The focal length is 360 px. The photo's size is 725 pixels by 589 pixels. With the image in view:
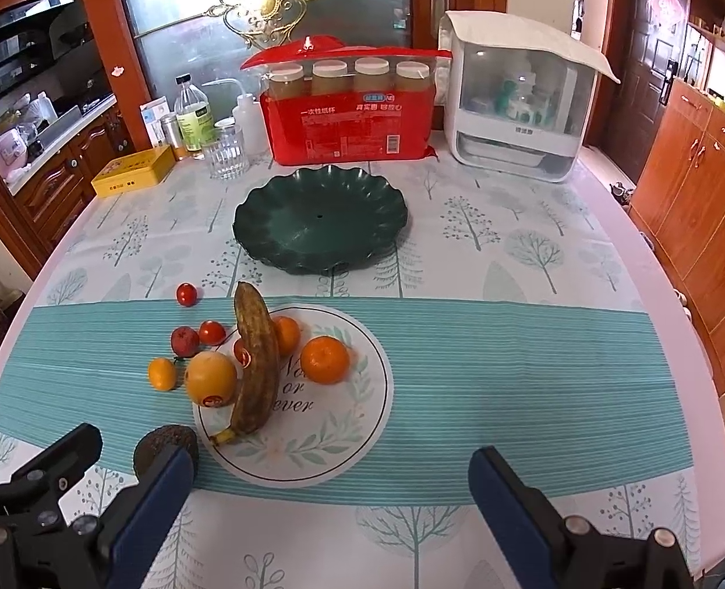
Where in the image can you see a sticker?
(212, 401)

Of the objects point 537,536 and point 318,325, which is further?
point 318,325

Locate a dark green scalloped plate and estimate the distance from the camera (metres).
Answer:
(381,227), 0.479 metres

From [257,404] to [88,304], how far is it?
354 mm

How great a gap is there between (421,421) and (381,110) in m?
0.48

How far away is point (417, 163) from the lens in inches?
24.64

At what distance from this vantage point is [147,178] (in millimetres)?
616

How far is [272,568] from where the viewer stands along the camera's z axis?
222 millimetres

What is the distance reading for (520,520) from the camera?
0.247 feet

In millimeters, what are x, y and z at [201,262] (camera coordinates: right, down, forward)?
(-221, -50, 460)

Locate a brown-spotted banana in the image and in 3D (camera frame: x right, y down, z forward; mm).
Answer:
(256, 365), at (-94, 62, 300)

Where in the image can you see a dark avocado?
(163, 437)

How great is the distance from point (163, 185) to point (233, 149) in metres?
0.18

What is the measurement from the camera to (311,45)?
480 mm

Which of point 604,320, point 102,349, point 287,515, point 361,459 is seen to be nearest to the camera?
point 287,515

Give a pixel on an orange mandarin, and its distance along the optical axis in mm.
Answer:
(324, 360), 323 mm

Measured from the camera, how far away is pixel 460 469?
0.28m

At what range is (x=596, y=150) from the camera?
8.528 feet

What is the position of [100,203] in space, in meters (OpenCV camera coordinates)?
(-0.566, -0.228, 0.616)

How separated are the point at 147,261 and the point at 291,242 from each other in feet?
0.75

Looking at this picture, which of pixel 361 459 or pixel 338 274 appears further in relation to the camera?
pixel 338 274

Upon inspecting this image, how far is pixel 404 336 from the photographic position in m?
0.38
